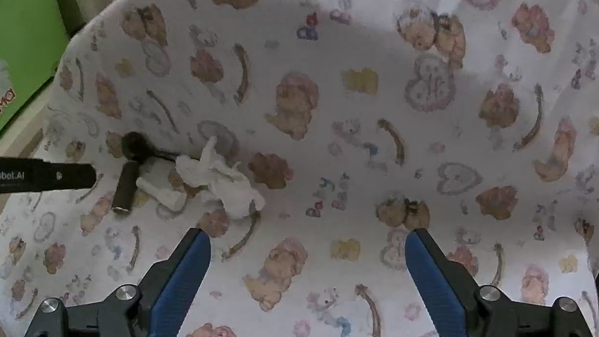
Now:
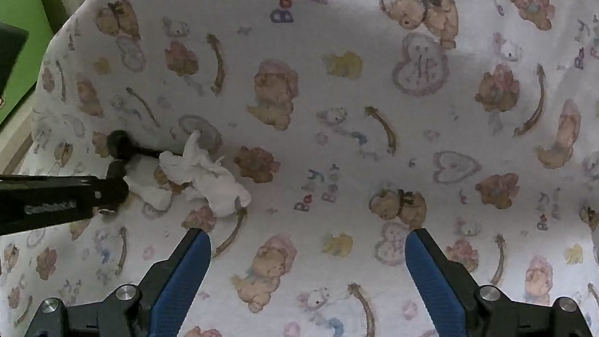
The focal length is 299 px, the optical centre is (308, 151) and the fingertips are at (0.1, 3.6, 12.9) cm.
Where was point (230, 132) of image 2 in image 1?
[247, 139]
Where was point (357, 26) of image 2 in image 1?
[374, 46]
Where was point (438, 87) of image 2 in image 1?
[445, 103]
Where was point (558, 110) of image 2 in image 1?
[555, 127]
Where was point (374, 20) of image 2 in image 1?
[390, 41]
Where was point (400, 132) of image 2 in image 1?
[409, 145]
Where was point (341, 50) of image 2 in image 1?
[359, 67]
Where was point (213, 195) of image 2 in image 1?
[227, 199]
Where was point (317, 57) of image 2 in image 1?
[337, 72]
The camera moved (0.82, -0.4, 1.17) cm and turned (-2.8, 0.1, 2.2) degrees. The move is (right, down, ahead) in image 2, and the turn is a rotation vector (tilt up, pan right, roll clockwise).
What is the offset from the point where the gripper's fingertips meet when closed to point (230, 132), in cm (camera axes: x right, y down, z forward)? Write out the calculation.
Same point in image 1: (247, 139)
Lens distortion: small
Without the rotation = (247, 139) rotated by (2.8, -0.1, -2.2) degrees = (246, 127)
Disparity in x = 246 − 230 = 16 px
Pixels from centre = 246 − 308 = -62 px
Depth = (focal length × move right − pixels from centre × move ahead) ÷ disparity = (299 × 0.82 − (-62) × 1.17) ÷ 16 = (245.18 − (-72.54)) ÷ 16 = 317.72 ÷ 16 = 19.9 cm
Right of the camera ≈ -5.4 cm
Down from the camera ≈ -1.3 cm
From the fingertips = (right, down, depth) − fingertips = (-5.4, -1.3, 19.9) − (0.1, 3.6, 12.9) = (-5.5, -4.9, 7.0) cm
If I closed now, would that point be between the fingertips? no
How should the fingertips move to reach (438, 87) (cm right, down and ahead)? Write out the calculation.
Same point in image 1: (445, 103)
Lens distortion: too large to triangulate
Depth by eye ≈ 12.5 cm
Right of the camera ≈ 5.9 cm
Down from the camera ≈ -3.0 cm
From the fingertips = (right, down, depth) − fingertips = (5.9, -3.0, 12.5) − (0.1, 3.6, 12.9) = (5.8, -6.6, -0.4) cm
If I closed now, would that point be between the fingertips? no
